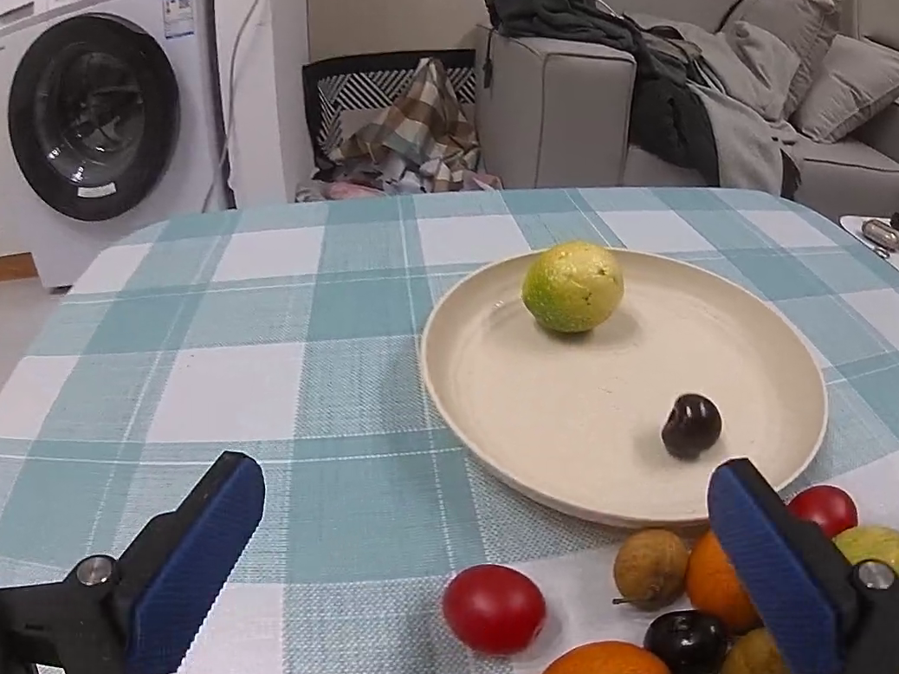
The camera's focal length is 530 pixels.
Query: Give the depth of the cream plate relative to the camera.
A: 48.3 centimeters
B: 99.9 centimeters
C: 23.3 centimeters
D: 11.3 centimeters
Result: C
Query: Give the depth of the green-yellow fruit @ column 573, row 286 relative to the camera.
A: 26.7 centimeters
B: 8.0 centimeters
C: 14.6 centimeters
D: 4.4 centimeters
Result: A
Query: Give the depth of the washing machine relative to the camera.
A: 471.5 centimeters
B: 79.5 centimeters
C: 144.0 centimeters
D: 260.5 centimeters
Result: B
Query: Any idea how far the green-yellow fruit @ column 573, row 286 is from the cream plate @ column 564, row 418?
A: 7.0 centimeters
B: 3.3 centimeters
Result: A
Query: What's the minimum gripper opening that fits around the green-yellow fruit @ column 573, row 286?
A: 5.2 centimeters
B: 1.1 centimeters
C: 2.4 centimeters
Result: A
